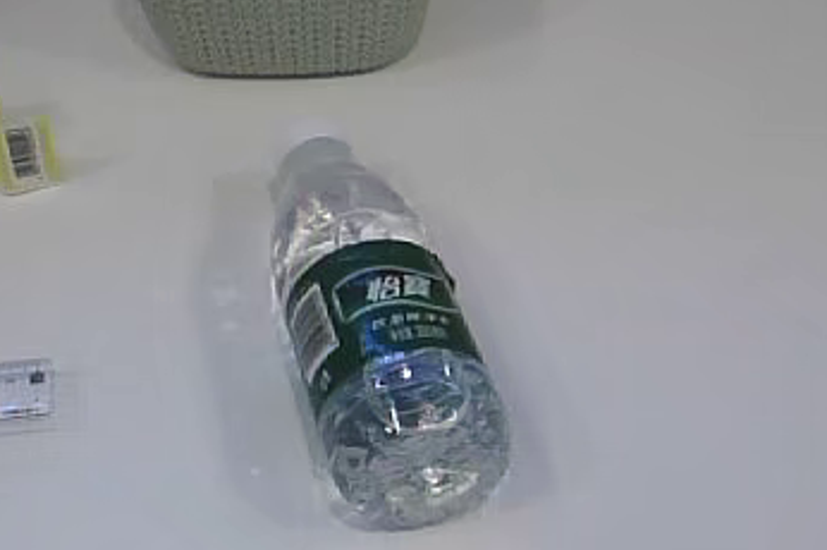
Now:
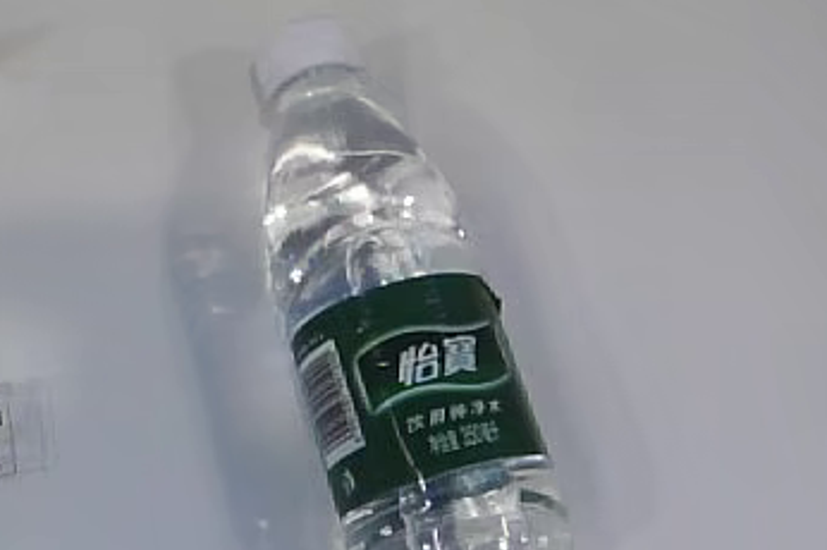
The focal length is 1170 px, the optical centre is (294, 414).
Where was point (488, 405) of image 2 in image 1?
[438, 317]
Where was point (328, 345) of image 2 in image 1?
[314, 287]
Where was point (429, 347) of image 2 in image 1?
[392, 278]
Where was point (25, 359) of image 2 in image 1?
[70, 353]
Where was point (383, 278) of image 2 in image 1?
[360, 242]
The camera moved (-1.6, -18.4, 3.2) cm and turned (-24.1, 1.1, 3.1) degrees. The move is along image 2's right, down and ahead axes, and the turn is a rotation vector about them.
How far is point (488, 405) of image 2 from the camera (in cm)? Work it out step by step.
Same point in image 1: (438, 317)
Lens distortion: small
Without the rotation = (438, 317) rotated by (24.1, -1.1, -3.1) degrees = (412, -238)
Disparity in y = -238 - 405 = -643 px
Pixels from centre = -238 - 414 = -652 px
Depth = (focal length * move down - pixels from centre * move ahead) / disparity = (1170 * (-18.4) - (-652) * 3.2) / (-643) = (-21528 - (-2086.4)) / (-643) = -19441.6 / (-643) = 30.2 cm
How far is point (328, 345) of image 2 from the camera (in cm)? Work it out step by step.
Same point in image 1: (314, 287)
Lens distortion: small
Without the rotation = (314, 287) rotated by (24.1, -1.1, -3.1) degrees = (270, -270)
Disparity in y = -270 - 345 = -615 px
Pixels from centre = -270 - 414 = -684 px
Depth = (focal length * move down - pixels from centre * move ahead) / disparity = (1170 * (-18.4) - (-684) * 3.2) / (-615) = (-21528 - (-2188.8)) / (-615) = -19339.2 / (-615) = 31.4 cm
